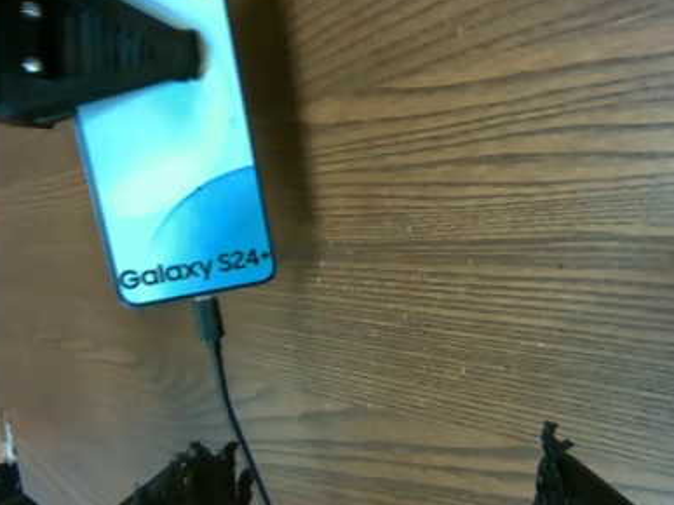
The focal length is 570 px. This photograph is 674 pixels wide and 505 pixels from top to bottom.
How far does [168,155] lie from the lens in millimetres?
269

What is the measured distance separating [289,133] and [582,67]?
163mm

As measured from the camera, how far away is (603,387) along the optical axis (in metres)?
0.209

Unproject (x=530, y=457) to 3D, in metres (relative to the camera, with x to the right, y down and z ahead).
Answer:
(0.085, 0.090, 0.237)

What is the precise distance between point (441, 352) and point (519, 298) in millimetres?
52

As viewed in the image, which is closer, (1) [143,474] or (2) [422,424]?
(2) [422,424]

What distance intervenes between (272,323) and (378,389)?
0.088m

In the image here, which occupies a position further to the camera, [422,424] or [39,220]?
[39,220]

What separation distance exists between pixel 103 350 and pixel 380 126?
400 millimetres

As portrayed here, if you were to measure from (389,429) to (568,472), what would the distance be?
0.226 metres

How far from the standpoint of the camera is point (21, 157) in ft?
2.032

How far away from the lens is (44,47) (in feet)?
0.794

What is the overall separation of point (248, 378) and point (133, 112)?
191 millimetres

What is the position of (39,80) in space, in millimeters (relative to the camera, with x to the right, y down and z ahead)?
(-119, -69, 241)

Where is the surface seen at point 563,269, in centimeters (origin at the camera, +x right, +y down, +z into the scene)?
(8.9, 0.6, 21.4)

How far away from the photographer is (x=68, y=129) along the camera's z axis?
1.716ft

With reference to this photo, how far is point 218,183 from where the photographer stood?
10.55 inches

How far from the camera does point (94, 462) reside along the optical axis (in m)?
0.615

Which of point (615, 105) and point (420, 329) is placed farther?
point (420, 329)

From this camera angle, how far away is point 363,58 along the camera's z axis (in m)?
0.270

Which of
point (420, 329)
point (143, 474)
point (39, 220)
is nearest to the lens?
point (420, 329)

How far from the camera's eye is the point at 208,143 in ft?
0.875

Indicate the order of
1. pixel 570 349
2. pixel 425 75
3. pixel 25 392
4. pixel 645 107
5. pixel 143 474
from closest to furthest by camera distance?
pixel 645 107, pixel 570 349, pixel 425 75, pixel 143 474, pixel 25 392
